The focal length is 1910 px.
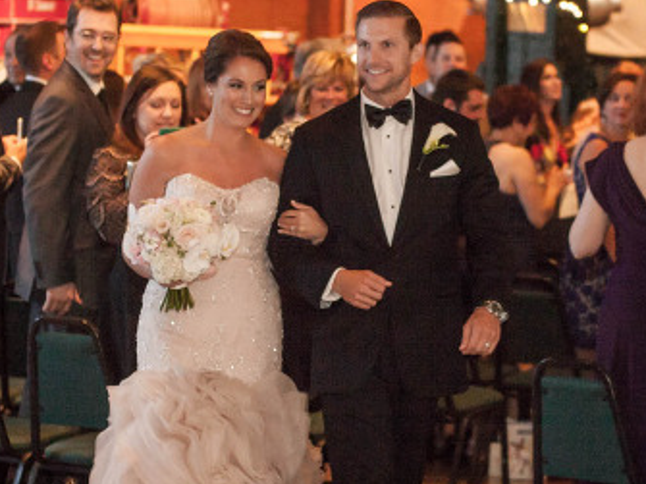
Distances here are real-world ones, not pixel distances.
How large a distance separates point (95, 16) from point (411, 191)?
96.9 inches

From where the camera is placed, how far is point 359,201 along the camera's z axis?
534 centimetres

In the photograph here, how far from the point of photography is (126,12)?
16.7 metres

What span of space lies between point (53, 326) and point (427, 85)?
4.60 metres

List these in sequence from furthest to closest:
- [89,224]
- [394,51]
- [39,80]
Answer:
[39,80], [89,224], [394,51]

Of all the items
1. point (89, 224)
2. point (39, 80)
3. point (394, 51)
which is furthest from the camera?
point (39, 80)

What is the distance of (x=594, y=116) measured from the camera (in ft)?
35.9

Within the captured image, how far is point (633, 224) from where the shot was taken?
19.9 feet

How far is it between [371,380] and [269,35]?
41.7ft

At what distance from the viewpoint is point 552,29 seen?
12.1 metres

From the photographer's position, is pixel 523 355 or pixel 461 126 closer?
pixel 461 126

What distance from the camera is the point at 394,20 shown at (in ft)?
17.4

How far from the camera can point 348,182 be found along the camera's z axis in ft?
17.6

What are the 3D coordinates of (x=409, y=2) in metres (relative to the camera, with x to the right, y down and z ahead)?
(1.00, -2.76, 22.03)

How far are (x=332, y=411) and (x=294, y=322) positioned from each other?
453mm

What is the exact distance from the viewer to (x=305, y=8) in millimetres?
21628

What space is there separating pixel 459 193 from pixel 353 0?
16304 mm

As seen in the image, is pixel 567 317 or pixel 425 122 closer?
pixel 425 122

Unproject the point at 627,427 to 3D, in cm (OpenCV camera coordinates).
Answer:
(90, 54, 559)

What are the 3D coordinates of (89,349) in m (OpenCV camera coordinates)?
(-0.77, 0.36, 6.34)

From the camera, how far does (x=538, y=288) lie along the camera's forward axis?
823 cm

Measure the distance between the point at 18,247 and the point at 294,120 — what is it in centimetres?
138

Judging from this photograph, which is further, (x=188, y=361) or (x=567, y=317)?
(x=567, y=317)
